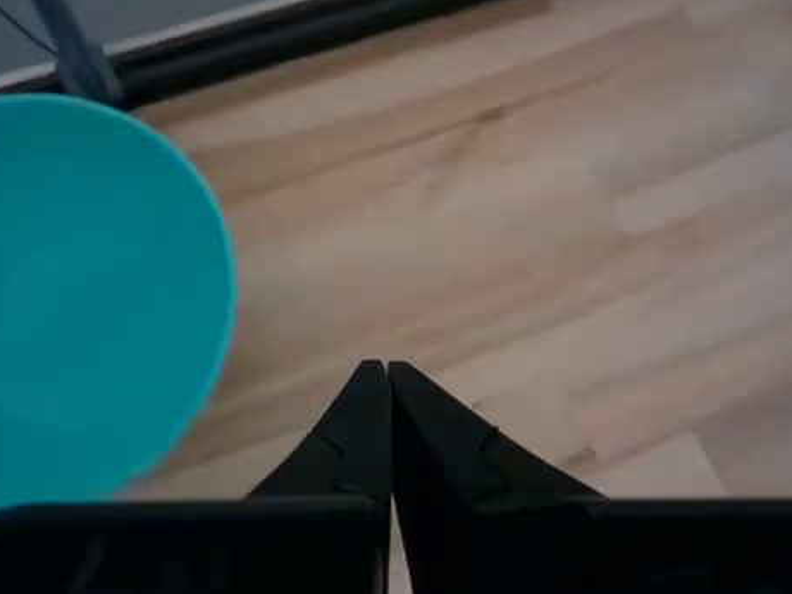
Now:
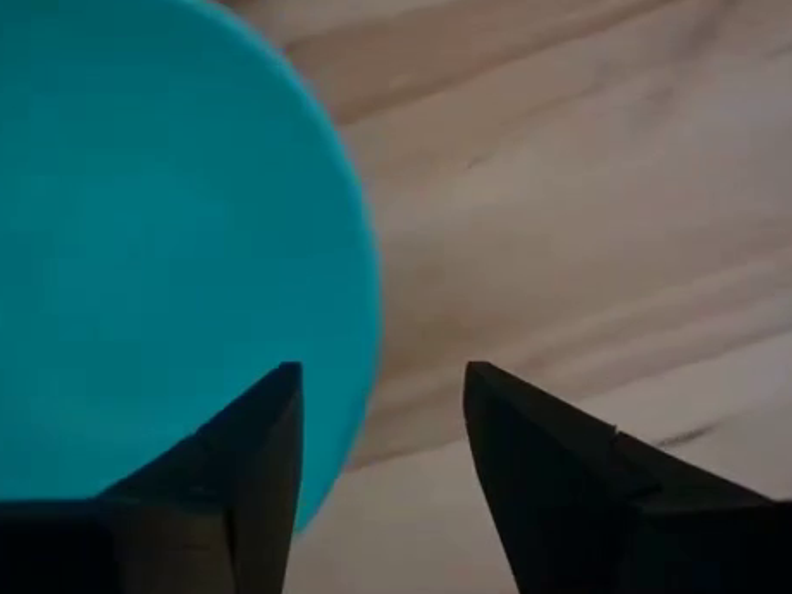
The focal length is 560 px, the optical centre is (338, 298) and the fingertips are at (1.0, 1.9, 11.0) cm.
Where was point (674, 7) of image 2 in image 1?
[438, 137]
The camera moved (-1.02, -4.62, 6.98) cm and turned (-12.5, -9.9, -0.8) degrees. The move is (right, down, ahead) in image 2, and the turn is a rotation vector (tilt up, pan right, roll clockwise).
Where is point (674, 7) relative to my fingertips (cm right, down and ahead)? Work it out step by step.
In image 1: (438, 137)
Lens distortion: small
Without the rotation = (438, 137) rotated by (12.5, 9.9, 0.8) degrees = (561, -17)
Disparity in x = 561 - 674 = -113 px
Pixels from centre = 561 - 338 = 223 px
Depth = (focal length * move right - pixels from centre * move ahead) / disparity = (560 * (-1.02) - 223 * 6.98) / (-113) = (-571.2 - 1556.54) / (-113) = -2127.74 / (-113) = 18.8 cm
Right of the camera ~ 11.5 cm
Down from the camera ~ -9.9 cm
From the fingertips = (right, down, depth) - fingertips = (11.5, -9.9, 18.8) - (1.0, 1.9, 11.0) = (10.5, -11.8, 7.8) cm
Is that point where the fingertips would close? no
